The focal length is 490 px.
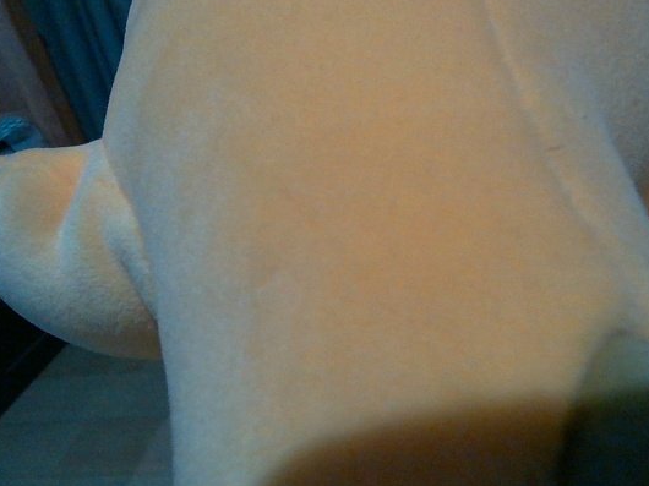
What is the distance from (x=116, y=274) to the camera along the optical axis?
0.306 ft

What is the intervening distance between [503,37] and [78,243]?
3.20 inches

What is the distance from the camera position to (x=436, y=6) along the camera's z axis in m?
0.067

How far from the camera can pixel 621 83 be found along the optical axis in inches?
3.34

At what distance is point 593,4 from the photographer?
0.263 feet

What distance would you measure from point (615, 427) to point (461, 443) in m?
0.016

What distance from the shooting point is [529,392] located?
5.0cm

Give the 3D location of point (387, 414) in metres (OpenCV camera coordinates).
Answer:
(0.007, 0.018, 0.050)

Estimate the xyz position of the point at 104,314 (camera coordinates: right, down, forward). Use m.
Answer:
(-0.046, 0.015, 0.100)

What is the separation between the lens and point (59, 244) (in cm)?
9.7

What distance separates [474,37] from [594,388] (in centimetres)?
4.6

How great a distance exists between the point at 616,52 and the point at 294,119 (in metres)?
0.061

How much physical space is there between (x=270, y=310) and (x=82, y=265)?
0.186 feet

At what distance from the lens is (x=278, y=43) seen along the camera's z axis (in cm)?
6.7

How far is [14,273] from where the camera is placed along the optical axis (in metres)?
0.097

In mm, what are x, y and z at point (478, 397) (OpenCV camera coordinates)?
(16, 16, 50)

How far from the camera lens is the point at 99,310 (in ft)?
0.329

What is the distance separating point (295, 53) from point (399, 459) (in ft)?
0.169
